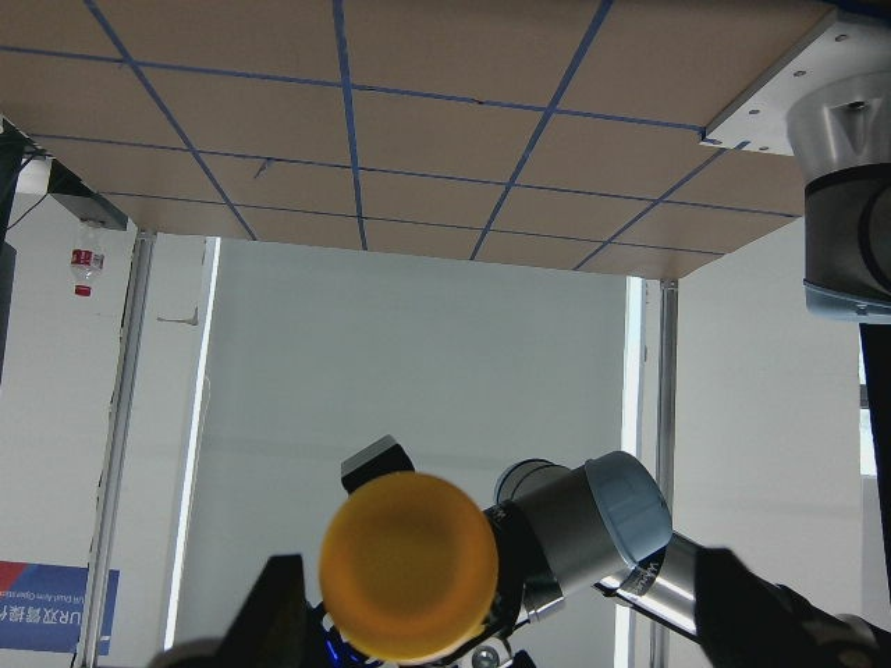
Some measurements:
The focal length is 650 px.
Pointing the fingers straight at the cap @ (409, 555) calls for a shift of 2.0 cm left and 1.2 cm up.
